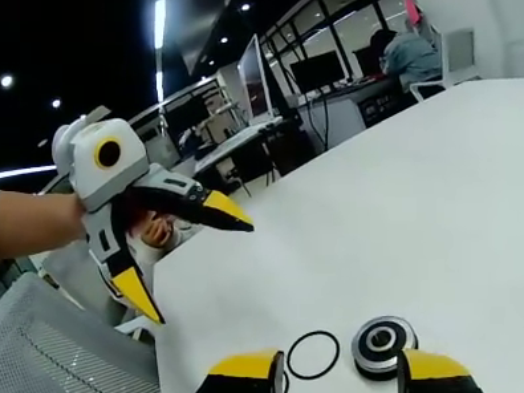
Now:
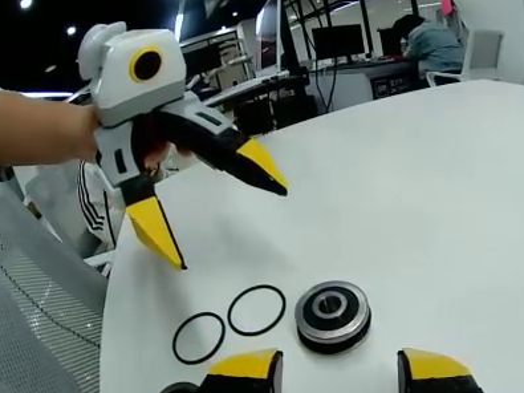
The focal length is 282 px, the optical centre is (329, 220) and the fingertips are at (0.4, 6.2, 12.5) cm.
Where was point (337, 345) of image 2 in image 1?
[391, 372]
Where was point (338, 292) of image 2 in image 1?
[387, 326]
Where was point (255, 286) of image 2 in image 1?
[307, 333]
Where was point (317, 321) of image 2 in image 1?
[372, 355]
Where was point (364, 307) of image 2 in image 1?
[410, 335]
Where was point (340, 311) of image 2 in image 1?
[391, 343]
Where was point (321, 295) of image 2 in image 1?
[372, 331]
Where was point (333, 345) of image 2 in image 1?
[388, 373]
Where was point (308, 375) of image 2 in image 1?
out of view
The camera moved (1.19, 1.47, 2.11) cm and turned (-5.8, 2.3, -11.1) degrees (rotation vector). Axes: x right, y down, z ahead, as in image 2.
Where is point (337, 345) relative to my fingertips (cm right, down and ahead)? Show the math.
Same point in image 1: (391, 372)
Lens distortion: too large to triangulate
Estimated depth ≈ 13.6 cm
Right of the camera ≈ 0.4 cm
Down from the camera ≈ 6.5 cm
Offset = (right, down, depth) − fingertips = (0.4, 6.5, 13.6) − (0.4, 6.2, 12.5) = (0.0, 0.3, 1.1) cm
Between the fingers? maybe
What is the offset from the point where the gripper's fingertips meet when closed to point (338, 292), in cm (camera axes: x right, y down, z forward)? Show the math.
Same point in image 1: (387, 326)
Lens distortion: too large to triangulate
Estimated depth ≈ 15.5 cm
Right of the camera = (x − centre x) × depth ÷ focal length = (338 − 329) × 15.5 ÷ 282 = 0.5 cm
Down from the camera = (y − centre y) × depth ÷ focal length = (292 − 220) × 15.5 ÷ 282 = 4.0 cm
Offset = (right, down, depth) − fingertips = (0.5, 4.0, 15.5) − (0.4, 6.2, 12.5) = (0.1, -2.2, 3.0) cm
Between the fingers? no
